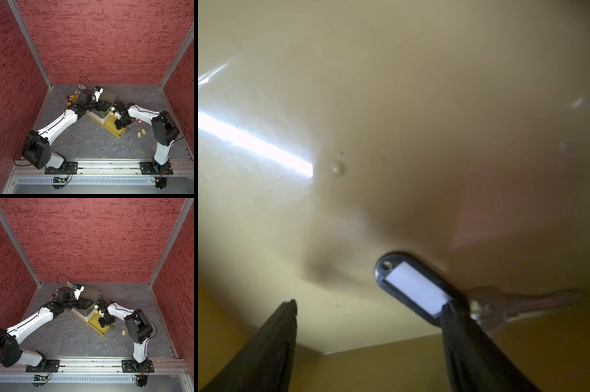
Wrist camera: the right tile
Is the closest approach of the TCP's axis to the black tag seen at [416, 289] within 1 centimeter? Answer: Nope.
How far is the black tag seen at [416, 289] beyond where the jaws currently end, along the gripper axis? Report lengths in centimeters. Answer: 0.8
